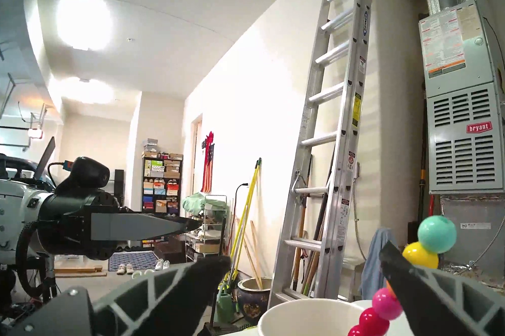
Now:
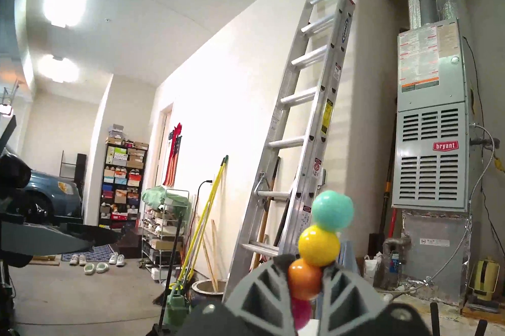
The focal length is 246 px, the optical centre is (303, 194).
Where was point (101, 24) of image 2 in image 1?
[124, 44]
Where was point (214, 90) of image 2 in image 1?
[241, 96]
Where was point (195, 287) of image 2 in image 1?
[241, 285]
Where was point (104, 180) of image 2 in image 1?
[144, 192]
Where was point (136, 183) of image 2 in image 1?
[175, 192]
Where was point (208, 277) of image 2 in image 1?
[251, 275]
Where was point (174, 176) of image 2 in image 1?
[211, 183]
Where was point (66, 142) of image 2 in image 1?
[102, 160]
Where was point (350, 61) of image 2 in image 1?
[374, 53]
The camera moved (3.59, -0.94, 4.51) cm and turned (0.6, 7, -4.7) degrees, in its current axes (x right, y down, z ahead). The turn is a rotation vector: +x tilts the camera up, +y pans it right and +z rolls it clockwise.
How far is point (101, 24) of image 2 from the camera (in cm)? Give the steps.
In image 1: (124, 44)
Lens distortion: too large to triangulate
Estimated depth: about 271.6 cm
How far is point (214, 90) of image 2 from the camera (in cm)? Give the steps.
In image 1: (241, 96)
Lens distortion: small
Without the rotation = (241, 96) rotated by (-0.6, -7, 4.7) degrees = (217, 89)
Disparity in x = 217 - 214 = 3 px, too small to triangulate
Estimated depth: about 279.5 cm
